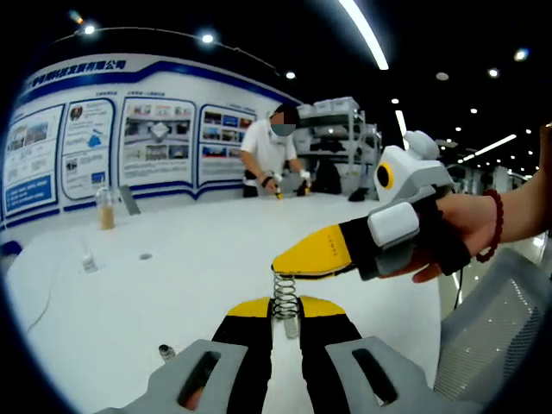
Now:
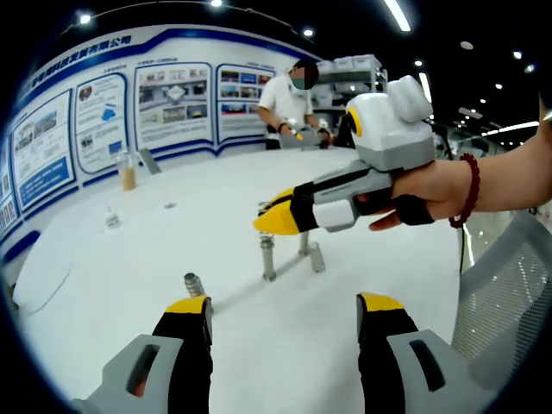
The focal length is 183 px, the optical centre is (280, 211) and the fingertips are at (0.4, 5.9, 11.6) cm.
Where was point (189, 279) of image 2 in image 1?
[164, 351]
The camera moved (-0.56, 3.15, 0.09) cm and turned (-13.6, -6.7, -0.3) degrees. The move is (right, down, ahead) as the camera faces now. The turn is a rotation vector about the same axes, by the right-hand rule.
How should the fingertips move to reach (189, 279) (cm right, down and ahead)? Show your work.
Same point in image 1: (164, 351)
Lens distortion: too large to triangulate
Depth by eye ≈ 14.0 cm
Right of the camera ≈ -8.1 cm
Down from the camera ≈ 6.1 cm
Offset = (right, down, depth) - fingertips = (-8.1, 6.1, 14.0) - (0.4, 5.9, 11.6) = (-8.5, 0.2, 2.4) cm
Between the fingers? no
